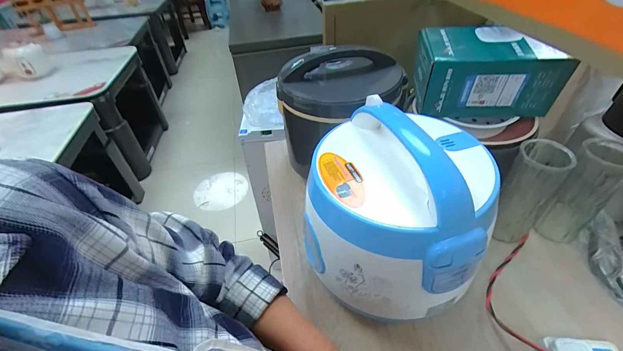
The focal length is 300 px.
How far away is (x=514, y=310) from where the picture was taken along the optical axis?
0.493m

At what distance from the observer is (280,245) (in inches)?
24.19

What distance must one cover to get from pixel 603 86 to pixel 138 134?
8.284 feet

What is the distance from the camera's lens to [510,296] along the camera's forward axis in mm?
508

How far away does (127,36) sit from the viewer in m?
2.290

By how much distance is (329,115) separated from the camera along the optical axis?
0.556m

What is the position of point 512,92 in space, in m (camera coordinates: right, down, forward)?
(0.342, -0.140, 0.516)

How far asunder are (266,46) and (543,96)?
133.0cm

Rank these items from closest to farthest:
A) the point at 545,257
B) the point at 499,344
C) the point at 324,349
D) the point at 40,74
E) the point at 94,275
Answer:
the point at 94,275, the point at 324,349, the point at 499,344, the point at 545,257, the point at 40,74

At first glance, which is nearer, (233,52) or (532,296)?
(532,296)

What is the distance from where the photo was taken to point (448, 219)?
35.6cm

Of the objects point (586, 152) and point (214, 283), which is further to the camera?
point (586, 152)

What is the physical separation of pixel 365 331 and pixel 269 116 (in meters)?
0.707

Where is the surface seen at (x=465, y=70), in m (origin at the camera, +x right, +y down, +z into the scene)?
(0.250, -0.171, 0.494)

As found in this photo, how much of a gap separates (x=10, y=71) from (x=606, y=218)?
257.6 centimetres

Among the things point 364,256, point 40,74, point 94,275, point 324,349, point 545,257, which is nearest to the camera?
point 94,275

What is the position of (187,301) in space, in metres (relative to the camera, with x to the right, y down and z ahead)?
(-0.101, 0.103, 0.248)

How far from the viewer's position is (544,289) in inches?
20.26

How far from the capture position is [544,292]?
511mm

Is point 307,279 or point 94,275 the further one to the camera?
point 307,279

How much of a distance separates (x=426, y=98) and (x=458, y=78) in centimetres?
6.6

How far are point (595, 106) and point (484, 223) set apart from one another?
52.9cm

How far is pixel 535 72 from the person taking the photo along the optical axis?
1.589 ft
